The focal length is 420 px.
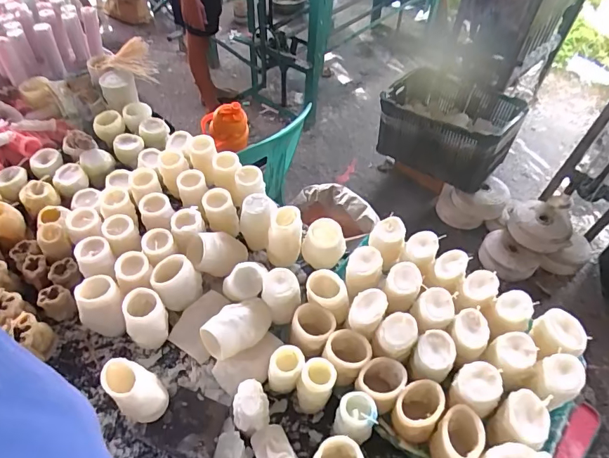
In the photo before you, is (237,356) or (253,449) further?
(237,356)

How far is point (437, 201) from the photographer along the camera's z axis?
1827mm

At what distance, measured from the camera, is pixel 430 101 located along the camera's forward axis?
72.97 inches

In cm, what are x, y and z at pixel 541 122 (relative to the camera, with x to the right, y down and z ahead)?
(129.3, -58.5, 235.3)

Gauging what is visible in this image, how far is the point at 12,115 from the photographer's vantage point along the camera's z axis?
97.8 centimetres

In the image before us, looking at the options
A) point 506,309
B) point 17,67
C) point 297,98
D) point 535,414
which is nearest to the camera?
point 535,414

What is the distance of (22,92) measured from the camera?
3.407ft

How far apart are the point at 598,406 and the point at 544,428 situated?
3.336 feet

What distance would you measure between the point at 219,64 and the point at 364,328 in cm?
192.2

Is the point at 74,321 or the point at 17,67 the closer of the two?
the point at 74,321

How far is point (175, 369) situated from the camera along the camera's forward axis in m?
0.740

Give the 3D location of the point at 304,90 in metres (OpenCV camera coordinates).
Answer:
(-0.002, -0.722, 2.188)

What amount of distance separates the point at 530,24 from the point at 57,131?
1.746 meters

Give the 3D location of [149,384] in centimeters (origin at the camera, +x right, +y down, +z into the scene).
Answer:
(-23.7, 23.7, 64.8)

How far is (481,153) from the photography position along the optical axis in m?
1.585

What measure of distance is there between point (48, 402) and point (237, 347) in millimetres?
389

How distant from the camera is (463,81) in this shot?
1770mm

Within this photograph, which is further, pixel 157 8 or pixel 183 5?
pixel 157 8

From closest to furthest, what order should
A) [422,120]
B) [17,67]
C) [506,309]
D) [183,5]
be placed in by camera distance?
[506,309] → [17,67] → [183,5] → [422,120]

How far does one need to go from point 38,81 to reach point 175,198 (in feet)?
1.636

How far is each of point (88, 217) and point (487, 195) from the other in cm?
145.8

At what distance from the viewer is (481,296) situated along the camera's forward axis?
2.433 ft

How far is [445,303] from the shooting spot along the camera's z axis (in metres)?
0.714
